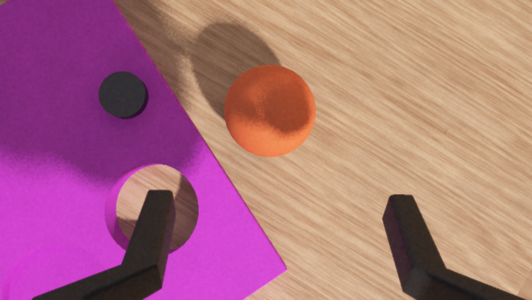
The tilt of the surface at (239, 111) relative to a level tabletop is 41 degrees.
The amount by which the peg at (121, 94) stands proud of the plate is 0.6 cm.
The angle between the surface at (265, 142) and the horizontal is 49 degrees.
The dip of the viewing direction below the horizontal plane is 86 degrees.
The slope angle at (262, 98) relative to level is 11 degrees.
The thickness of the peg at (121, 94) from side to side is 2.0 cm.
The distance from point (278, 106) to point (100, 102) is 7.8 cm.
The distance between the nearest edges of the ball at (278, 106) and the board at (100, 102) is 1.2 cm.
